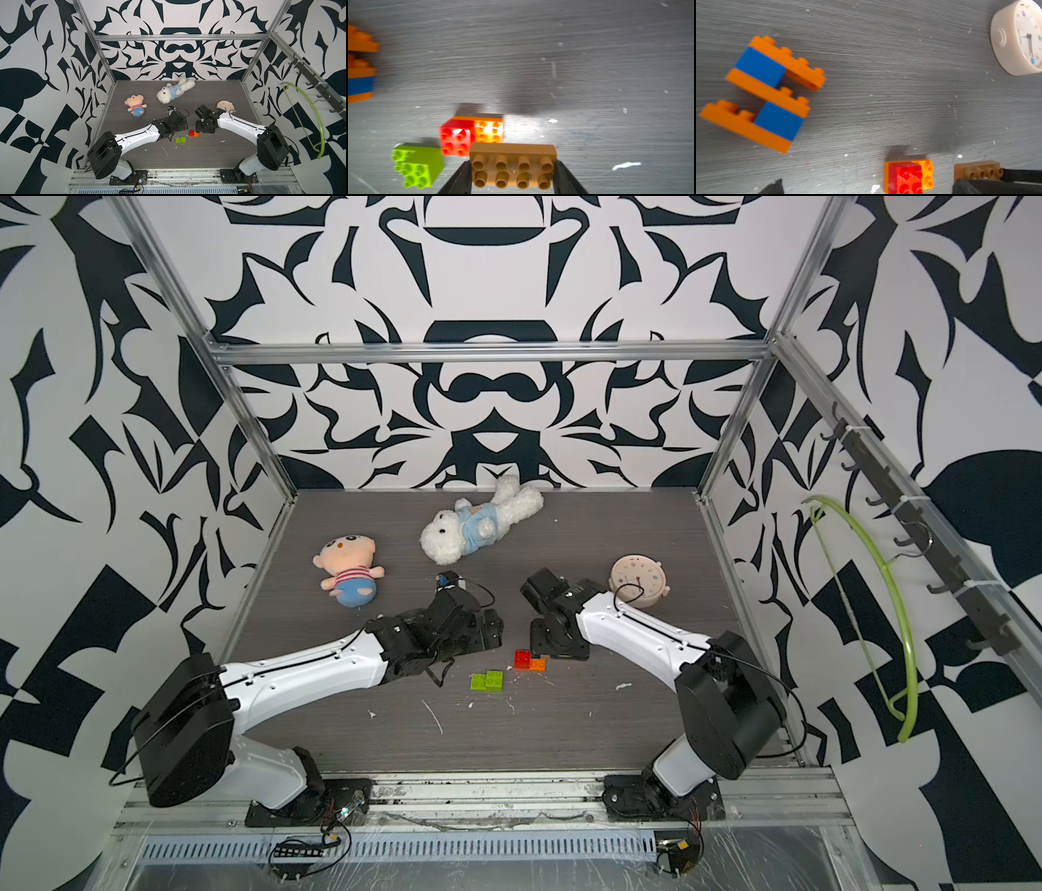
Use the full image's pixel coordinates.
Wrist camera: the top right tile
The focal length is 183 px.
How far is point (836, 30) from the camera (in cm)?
20.9
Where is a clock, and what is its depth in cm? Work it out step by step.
Pixel: (1023, 36)
Opposite edges: (1009, 4), (1033, 73)
Size in the image = √((1033 − 1009)² + (73 − 4)²) = 73 px
Physical size ≈ 12.0 cm
Distance from the camera = focal length × physical size / size in the image = 183 × 12.0 / 73 = 30.1 cm
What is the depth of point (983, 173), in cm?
16.9
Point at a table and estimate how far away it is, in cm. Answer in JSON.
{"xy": [881, 18], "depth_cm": 23.7}
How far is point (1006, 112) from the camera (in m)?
0.323
